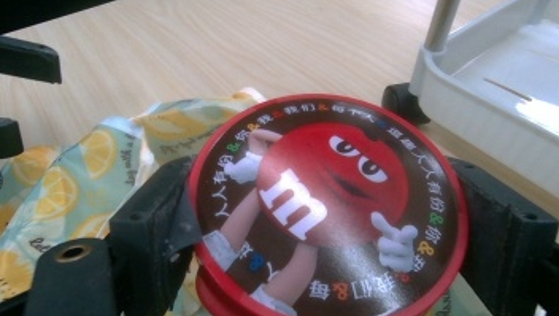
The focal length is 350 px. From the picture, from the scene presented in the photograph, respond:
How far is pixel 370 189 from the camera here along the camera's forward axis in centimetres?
8.2

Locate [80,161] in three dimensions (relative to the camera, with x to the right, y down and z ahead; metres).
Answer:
(-0.111, 0.002, 0.193)

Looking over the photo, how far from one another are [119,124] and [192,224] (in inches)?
6.08

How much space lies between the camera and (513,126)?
0.608 ft

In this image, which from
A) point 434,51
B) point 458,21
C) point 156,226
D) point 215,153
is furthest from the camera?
point 458,21

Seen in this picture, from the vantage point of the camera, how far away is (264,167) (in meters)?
0.085

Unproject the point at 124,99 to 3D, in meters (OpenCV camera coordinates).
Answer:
(-0.140, -0.053, 0.313)

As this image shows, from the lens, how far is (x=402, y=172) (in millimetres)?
86

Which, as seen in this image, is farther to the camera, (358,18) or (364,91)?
(358,18)

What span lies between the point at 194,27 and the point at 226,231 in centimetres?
36.5

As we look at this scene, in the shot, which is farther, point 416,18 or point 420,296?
point 416,18

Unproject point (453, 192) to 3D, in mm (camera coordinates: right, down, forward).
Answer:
(42, 8, 83)

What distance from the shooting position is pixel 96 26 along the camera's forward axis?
0.398m

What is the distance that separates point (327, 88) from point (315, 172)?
240 mm

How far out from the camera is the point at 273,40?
14.43 inches

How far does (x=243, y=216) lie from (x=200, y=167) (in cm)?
1.8

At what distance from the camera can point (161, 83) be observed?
325 millimetres

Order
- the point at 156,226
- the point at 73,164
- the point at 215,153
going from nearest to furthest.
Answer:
the point at 156,226, the point at 215,153, the point at 73,164

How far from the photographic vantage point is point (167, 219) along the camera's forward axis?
72 millimetres

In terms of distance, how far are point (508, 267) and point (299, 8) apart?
39.5 cm

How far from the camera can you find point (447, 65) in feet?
0.810

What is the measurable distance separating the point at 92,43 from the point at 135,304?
1.266 ft

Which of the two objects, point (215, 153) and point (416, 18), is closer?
point (215, 153)
